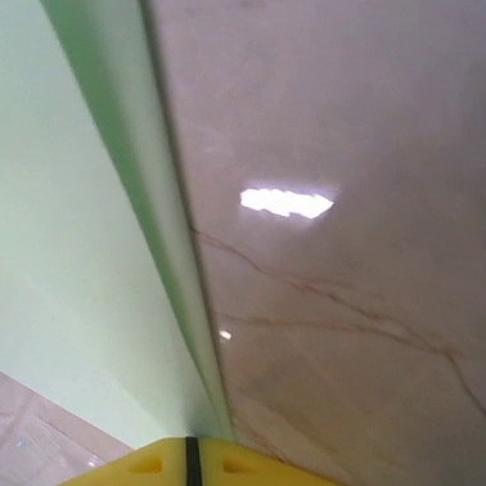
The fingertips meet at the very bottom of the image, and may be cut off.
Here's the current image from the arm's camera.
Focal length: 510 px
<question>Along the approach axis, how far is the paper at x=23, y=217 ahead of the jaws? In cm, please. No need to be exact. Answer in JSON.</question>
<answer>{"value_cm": 2}</answer>
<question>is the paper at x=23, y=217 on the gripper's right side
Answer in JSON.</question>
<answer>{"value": false}</answer>
